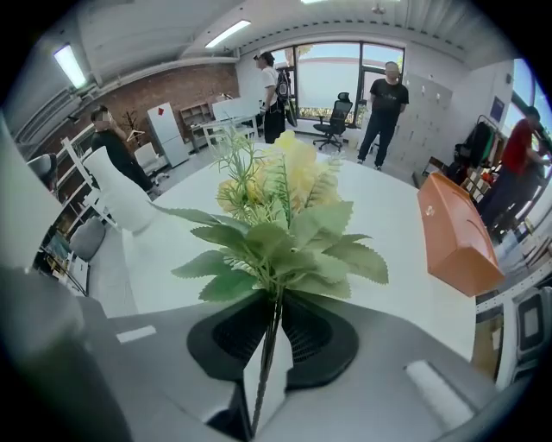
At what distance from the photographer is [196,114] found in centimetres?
268.6

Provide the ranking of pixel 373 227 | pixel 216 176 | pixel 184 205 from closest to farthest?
pixel 373 227 → pixel 184 205 → pixel 216 176

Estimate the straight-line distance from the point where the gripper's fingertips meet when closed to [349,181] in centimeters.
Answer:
30.8

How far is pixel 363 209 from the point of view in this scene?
225mm

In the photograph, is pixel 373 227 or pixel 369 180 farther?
pixel 369 180

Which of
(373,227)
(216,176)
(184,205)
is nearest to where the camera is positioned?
(373,227)

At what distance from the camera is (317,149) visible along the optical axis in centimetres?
235.9

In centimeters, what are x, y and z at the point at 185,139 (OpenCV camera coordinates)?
(-256.8, -247.0, 290.2)

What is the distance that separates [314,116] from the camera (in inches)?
115.37

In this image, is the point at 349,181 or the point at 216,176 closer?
the point at 349,181

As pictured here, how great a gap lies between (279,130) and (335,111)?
149.6 centimetres

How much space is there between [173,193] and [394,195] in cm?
58.9

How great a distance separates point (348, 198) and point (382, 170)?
8.003 feet

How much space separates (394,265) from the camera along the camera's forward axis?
0.494 feet

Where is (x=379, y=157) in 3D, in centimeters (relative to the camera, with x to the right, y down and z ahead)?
(156.6, -101.9, 151.5)

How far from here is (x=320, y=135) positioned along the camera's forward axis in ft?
9.871

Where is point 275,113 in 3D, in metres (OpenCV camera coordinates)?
(0.001, -1.572, 1.500)

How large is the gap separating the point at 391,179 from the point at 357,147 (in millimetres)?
2999

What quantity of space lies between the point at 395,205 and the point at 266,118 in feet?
6.841

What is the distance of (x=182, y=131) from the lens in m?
2.709

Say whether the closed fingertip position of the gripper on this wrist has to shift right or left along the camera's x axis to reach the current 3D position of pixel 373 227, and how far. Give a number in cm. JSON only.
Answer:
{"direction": "right", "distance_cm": 18.0}

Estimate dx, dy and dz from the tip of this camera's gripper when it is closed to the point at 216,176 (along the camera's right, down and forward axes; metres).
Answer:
(-0.169, -0.198, 0.247)

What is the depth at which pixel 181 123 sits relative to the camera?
8.356 ft

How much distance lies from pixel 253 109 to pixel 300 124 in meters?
2.438

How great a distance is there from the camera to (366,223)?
0.205 meters
